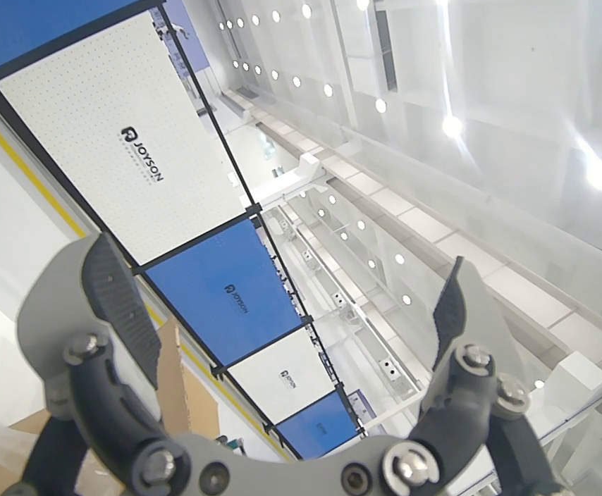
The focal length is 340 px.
- Check whether the point at x=462, y=82 lies at a greater depth than the point at x=580, y=163. (Y/N)
- Y
- From where the camera is, is the point at x=560, y=287 the more distant one compared to the point at x=333, y=150? (Y/N)
- N
- Which of the point at x=254, y=415 or the point at x=409, y=241 is the shorter distance from the camera?
- the point at x=254, y=415
- The point at x=574, y=170 is how far from the camera, in meters?
- 5.00 m
- I need the actual distance from the point at x=254, y=415 to the point at x=560, y=287, not the on-screen one. Measure in meters.
- 5.64 m
